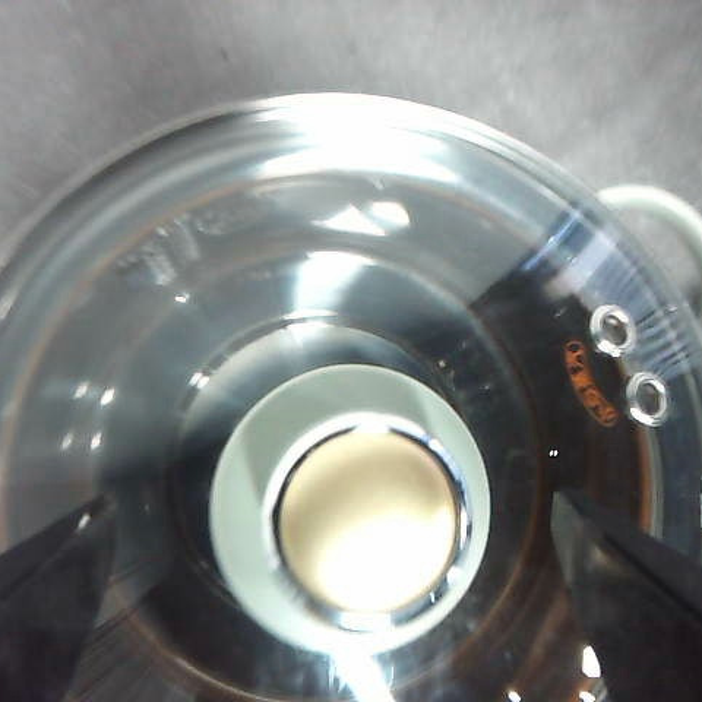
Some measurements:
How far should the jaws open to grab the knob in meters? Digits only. 0.040
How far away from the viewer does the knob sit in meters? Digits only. 0.142
